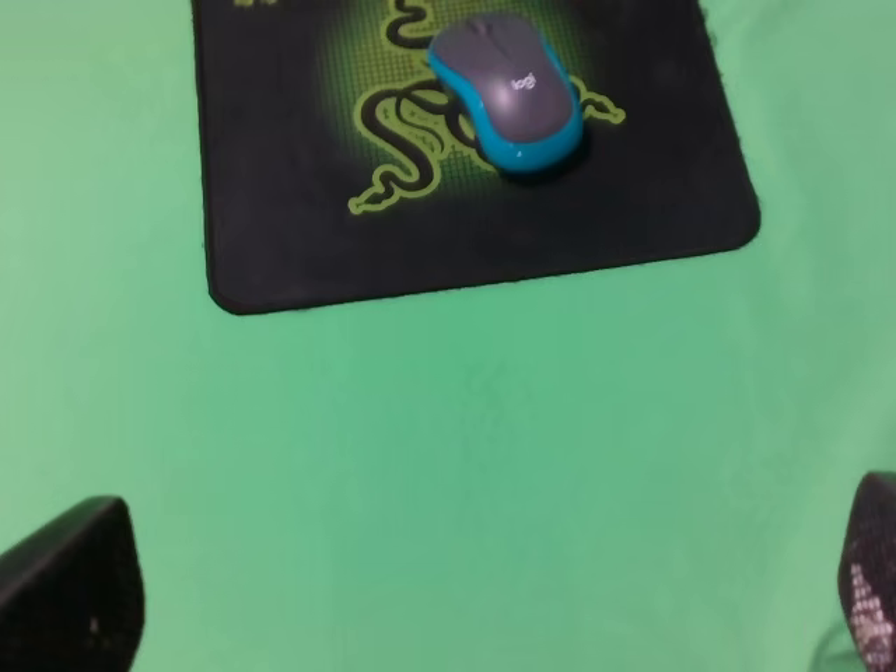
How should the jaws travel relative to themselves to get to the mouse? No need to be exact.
Right by 2 centimetres, up by 4 centimetres and forward by 33 centimetres
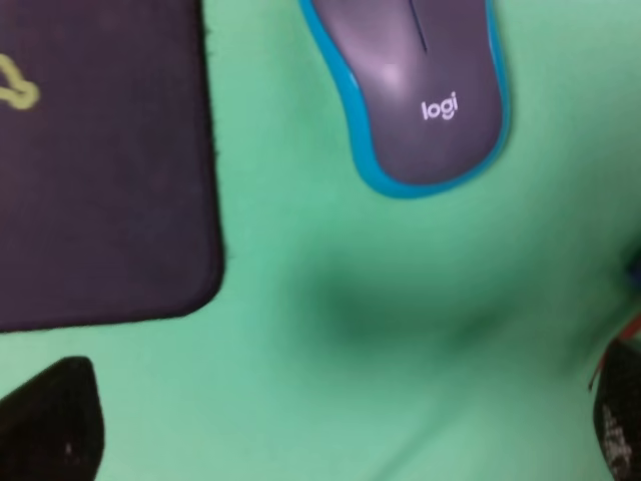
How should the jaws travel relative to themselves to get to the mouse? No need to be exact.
Right by 2 centimetres, up by 5 centimetres and forward by 8 centimetres
